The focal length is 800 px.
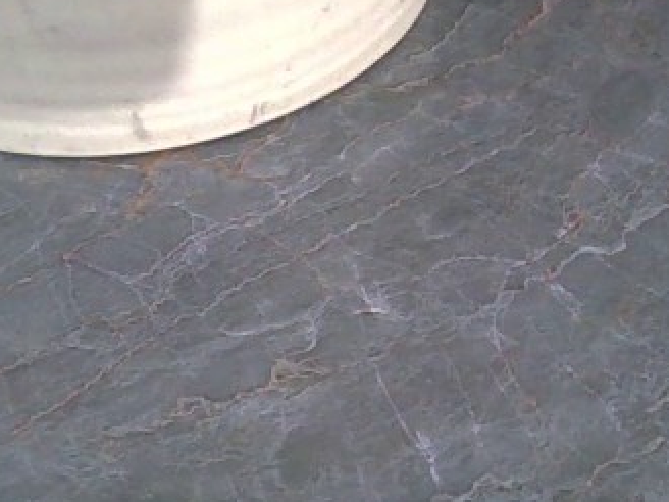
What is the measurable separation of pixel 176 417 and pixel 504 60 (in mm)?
159

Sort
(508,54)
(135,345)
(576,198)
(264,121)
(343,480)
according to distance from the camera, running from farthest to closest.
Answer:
(508,54), (264,121), (576,198), (135,345), (343,480)

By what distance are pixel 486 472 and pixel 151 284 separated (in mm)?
94

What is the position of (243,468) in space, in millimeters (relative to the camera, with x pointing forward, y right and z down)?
(169, -20, 46)

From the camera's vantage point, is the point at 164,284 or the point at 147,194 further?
the point at 147,194

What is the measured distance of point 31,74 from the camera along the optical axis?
0.209 metres

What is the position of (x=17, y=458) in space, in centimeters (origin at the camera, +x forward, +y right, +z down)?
(17.1, -7.0, 4.6)

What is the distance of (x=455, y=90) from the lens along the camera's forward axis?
9.94 inches

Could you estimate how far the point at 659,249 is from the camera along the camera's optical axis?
8.17 inches

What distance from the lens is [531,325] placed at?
0.632 feet

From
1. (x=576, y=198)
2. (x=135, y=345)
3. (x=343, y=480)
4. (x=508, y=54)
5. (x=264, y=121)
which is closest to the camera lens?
(x=343, y=480)

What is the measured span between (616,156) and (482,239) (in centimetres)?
5.2

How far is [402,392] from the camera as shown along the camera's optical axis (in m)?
0.181

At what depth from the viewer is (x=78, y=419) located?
0.177 metres

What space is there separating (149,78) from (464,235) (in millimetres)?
94

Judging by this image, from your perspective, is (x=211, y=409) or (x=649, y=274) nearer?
(x=211, y=409)

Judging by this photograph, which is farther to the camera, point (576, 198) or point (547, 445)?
point (576, 198)

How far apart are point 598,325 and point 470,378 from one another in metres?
0.035

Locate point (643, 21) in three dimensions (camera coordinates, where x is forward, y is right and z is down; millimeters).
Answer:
(275, 103, -77)

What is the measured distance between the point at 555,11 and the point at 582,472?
0.566ft

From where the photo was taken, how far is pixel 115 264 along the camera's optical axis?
0.208 metres

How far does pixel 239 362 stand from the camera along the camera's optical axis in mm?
187

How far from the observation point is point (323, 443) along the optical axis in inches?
6.81
